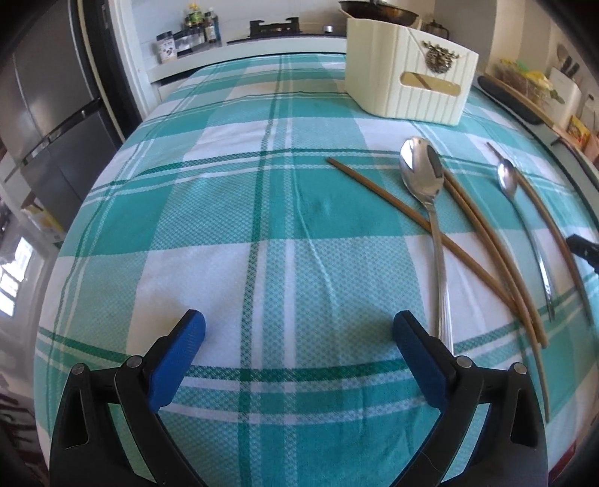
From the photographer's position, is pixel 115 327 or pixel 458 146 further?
pixel 458 146

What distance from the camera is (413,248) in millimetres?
135

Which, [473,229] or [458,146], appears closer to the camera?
[473,229]

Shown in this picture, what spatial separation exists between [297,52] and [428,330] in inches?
27.56

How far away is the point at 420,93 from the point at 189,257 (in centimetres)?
29.7

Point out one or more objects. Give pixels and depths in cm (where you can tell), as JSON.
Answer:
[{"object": "large steel spoon", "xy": [423, 175], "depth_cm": 15.6}, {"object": "fridge", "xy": [49, 109]}, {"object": "cream ribbed holder", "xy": [407, 71], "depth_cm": 17.9}, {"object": "teal plaid tablecloth", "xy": [232, 209], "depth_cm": 15.7}, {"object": "smaller spoon", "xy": [507, 180]}]

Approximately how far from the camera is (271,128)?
21.9cm

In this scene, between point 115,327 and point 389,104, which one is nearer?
point 115,327

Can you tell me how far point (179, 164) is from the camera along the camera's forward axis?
0.194 metres

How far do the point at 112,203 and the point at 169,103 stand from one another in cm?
28.2

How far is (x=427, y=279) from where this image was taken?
0.401ft

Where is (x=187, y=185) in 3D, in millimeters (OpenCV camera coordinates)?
(-93, -53, 175)

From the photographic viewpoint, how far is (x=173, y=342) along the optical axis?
0.080 m

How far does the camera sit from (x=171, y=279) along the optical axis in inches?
5.02

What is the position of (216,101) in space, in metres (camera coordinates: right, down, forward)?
(-0.125, -0.226, 0.289)

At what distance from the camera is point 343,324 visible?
4.38 inches

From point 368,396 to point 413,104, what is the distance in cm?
29.7

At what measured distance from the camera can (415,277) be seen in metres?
0.124
